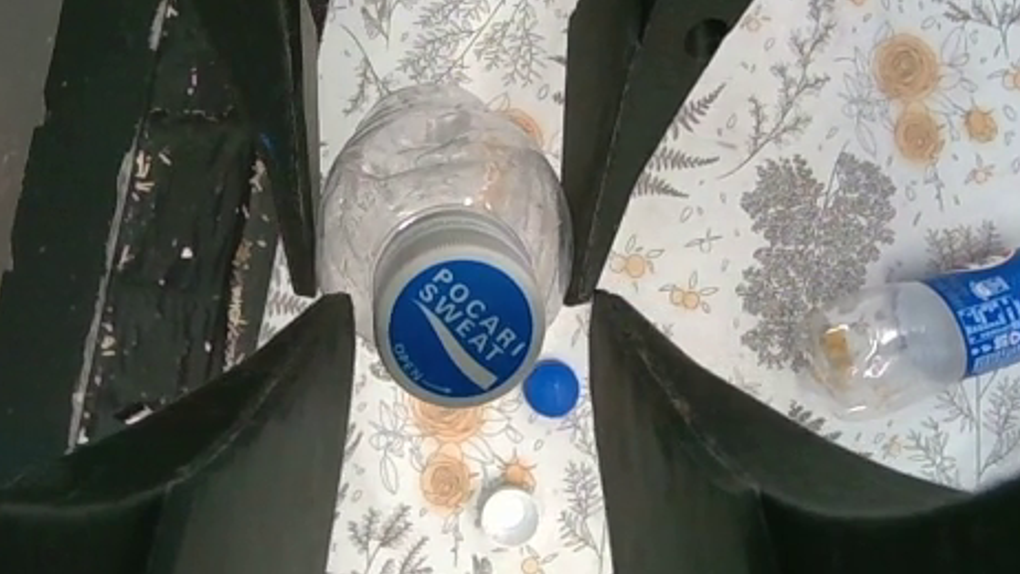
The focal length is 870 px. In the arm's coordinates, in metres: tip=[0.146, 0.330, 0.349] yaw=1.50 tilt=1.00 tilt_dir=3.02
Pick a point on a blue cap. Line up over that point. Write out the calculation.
Blue cap: at (550, 389)
Going straight down, the gripper lands at: (471, 311)
Error right in the image: about 0.059 m
Error up in the image: about -0.043 m
Image right, in the arm's axes = (cos(yaw), sin(yaw)) = (cos(1.50), sin(1.50)) = (0.071, 0.997)
Image up, in the arm's axes = (-sin(yaw), cos(yaw)) = (-0.997, 0.071)
Move = error right * image right + error up * image up = 0.059 * (0.071, 0.997) + (-0.043) * (-0.997, 0.071) = (0.047, 0.056) m
Target = tip + move = (0.146, 0.330) + (0.047, 0.056) = (0.193, 0.386) m
Length of the move = sqrt(0.047^2 + 0.056^2) = 0.073 m
Lined up to begin with (within 0.02 m)? 0.073 >= 0.02, so no
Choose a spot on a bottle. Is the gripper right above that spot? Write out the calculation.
Bottle: at (888, 345)
Going straight down, the gripper lands at: (471, 311)
Error right in the image: about 0.233 m
Error up in the image: about -0.020 m
Image right, in the arm's axes = (cos(yaw), sin(yaw)) = (cos(1.50), sin(1.50)) = (0.071, 0.997)
Image up, in the arm's axes = (-sin(yaw), cos(yaw)) = (-0.997, 0.071)
Move = error right * image right + error up * image up = 0.233 * (0.071, 0.997) + (-0.020) * (-0.997, 0.071) = (0.036, 0.231) m
Target = tip + move = (0.146, 0.330) + (0.036, 0.231) = (0.182, 0.561) m
Length of the move = sqrt(0.036^2 + 0.231^2) = 0.234 m
Lined up (within 0.02 m)? 0.234 >= 0.02, so no
